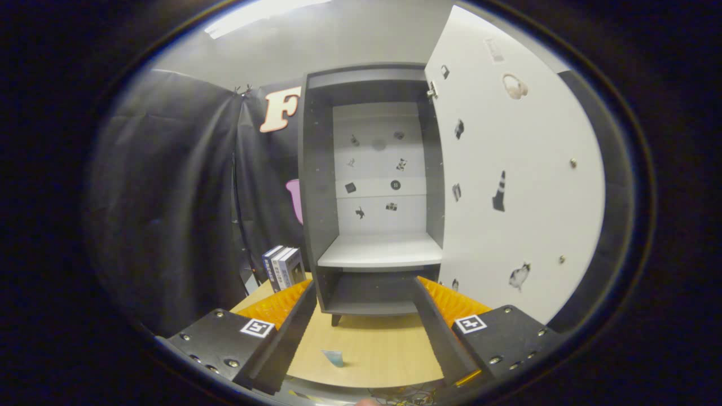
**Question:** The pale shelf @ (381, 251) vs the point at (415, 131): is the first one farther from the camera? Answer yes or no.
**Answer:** No.

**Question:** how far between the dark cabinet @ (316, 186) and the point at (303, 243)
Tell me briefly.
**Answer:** approx 52.9 cm

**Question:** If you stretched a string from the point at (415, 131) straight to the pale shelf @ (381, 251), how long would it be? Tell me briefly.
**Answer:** Straight line: 52.2 cm.

